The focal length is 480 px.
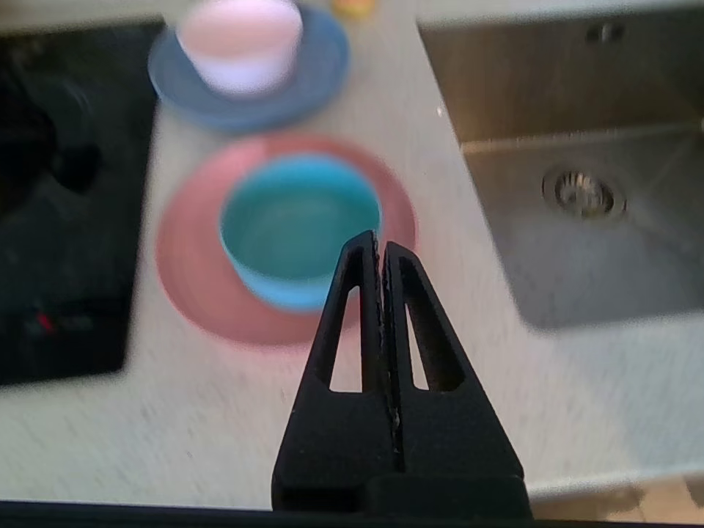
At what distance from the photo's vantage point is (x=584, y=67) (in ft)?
2.197

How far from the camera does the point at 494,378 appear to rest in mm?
332

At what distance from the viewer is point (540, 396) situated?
0.325 metres

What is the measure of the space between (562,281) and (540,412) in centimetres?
35.8

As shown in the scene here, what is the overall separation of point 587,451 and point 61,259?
41.7cm

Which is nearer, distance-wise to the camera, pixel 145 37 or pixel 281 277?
pixel 281 277

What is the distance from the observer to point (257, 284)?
307 millimetres

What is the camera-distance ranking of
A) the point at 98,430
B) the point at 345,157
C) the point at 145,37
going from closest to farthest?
the point at 98,430, the point at 345,157, the point at 145,37

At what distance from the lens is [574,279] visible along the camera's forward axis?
0.637 m

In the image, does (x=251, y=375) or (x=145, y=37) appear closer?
(x=251, y=375)

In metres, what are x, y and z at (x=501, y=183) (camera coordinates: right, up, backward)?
(0.224, 0.120, -0.724)

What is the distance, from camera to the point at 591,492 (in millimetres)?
300

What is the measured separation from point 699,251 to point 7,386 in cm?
79.8

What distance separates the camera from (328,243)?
0.376 m

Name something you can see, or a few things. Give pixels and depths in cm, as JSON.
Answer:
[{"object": "teal round bowl", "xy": [298, 223], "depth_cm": 38.1}]

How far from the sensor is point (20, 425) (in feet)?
1.031

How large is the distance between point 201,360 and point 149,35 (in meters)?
0.411

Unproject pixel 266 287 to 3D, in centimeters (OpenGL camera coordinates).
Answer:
(-5.5, -1.5, -30.5)
